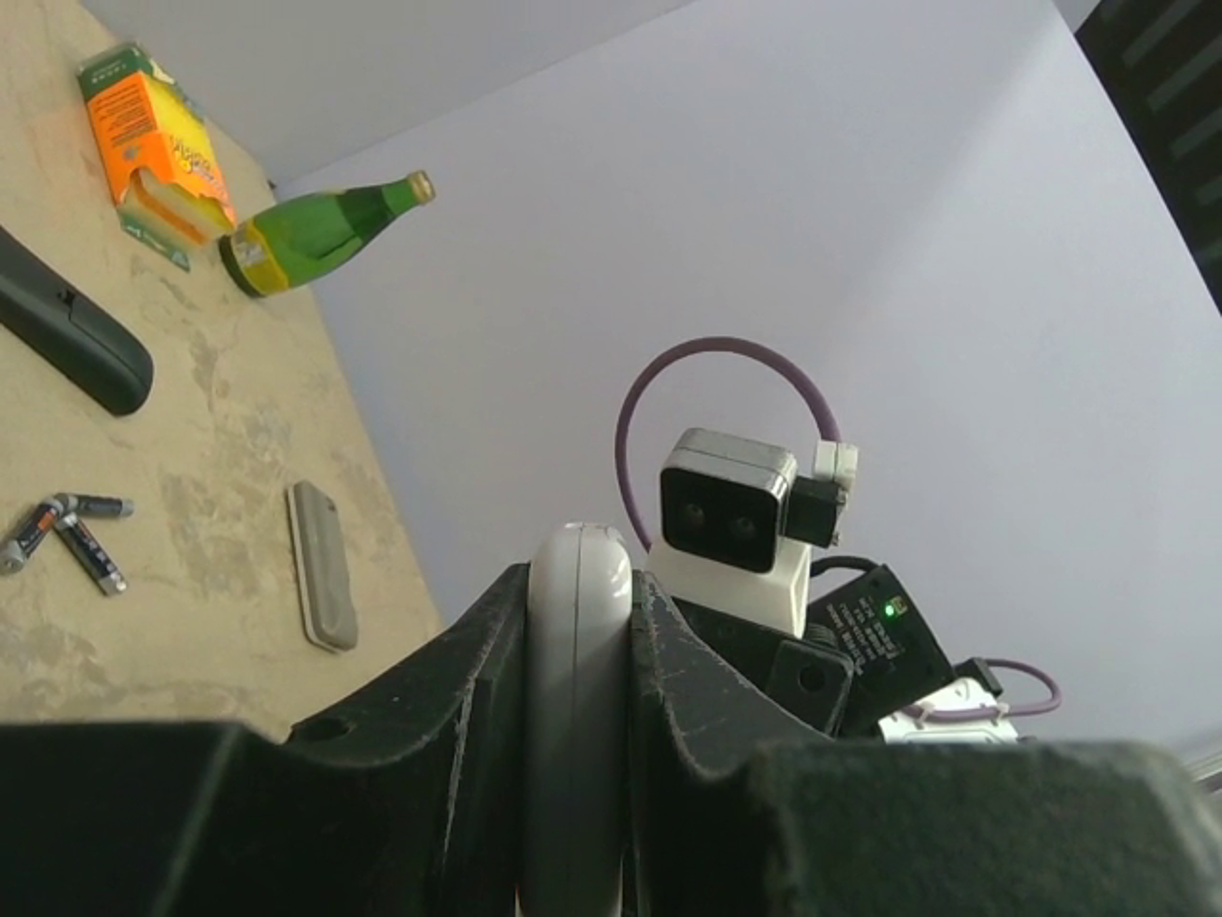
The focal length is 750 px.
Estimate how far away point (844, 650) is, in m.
0.301
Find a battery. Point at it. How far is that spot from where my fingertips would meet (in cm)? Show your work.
Where the fingertips would meet: at (581, 587), depth ≈ 14.8 cm
Battery: at (90, 554), depth ≈ 33.9 cm
Forward = object depth - fingertip depth = 33.9 - 14.8 = 19.1 cm
Right of the fingertips ≈ -23.7 cm
Down from the fingertips ≈ 1.7 cm
Total distance = √(forward² + right² + down²) = √(19.1² + (-23.7)² + 1.7²) = 30.5 cm
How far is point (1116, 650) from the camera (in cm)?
79.0
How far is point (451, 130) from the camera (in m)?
0.887
